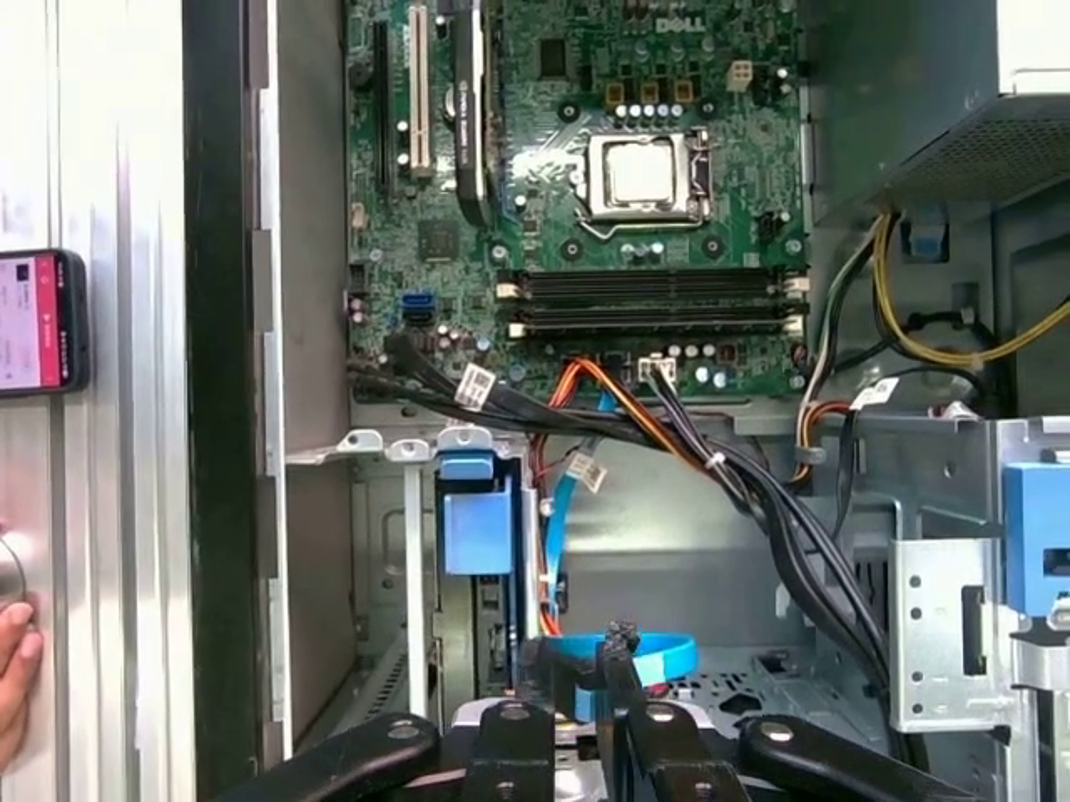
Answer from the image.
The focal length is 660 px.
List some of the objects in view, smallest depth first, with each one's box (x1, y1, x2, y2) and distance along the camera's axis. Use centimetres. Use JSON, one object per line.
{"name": "round metal object", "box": [759, 722, 794, 744], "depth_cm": 10.6}
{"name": "blue flat cable", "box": [545, 391, 615, 612], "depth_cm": 31.9}
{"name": "yellow cable", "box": [874, 216, 1070, 369], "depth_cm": 32.8}
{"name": "silver CPU processor", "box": [577, 130, 711, 224], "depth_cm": 34.9}
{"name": "round metal object", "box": [558, 239, 583, 261], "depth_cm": 35.2}
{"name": "round metal object", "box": [702, 236, 724, 259], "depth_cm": 35.3}
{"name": "round metal object", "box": [557, 100, 580, 124], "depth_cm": 35.4}
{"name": "green motherboard", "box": [348, 0, 808, 399], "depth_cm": 35.4}
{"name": "black smartphone", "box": [0, 249, 90, 398], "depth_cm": 35.9}

